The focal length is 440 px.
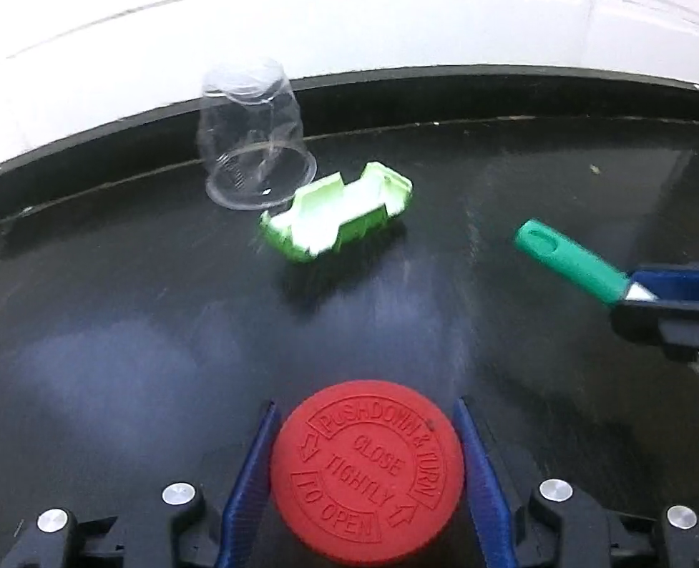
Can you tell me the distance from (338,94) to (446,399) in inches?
8.13

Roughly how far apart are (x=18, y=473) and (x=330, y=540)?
153mm

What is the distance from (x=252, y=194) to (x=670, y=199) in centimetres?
28.7

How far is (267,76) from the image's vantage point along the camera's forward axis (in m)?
0.211

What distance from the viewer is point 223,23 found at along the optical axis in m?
0.232

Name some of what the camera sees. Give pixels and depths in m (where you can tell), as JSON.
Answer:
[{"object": "clear plastic cup", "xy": [254, 147]}, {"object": "round red lid", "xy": [366, 473], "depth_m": 0.099}, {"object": "white tiled wall", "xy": [290, 29], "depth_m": 0.246}]

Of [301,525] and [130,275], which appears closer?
[301,525]

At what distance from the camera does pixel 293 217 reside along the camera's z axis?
0.210 metres

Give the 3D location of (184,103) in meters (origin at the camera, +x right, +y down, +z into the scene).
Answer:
(-0.109, -0.120, 0.261)

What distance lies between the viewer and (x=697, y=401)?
15.6 cm

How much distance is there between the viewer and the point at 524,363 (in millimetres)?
176

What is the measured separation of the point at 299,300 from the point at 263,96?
0.107 metres

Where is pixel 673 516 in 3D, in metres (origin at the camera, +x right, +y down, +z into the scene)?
(0.062, 0.044, 0.058)

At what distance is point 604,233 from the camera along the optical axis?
0.749 ft

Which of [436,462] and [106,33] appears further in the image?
[106,33]

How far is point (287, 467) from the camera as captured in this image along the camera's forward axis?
0.337ft

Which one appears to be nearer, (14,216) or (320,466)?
(320,466)

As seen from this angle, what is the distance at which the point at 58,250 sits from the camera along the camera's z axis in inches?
9.09
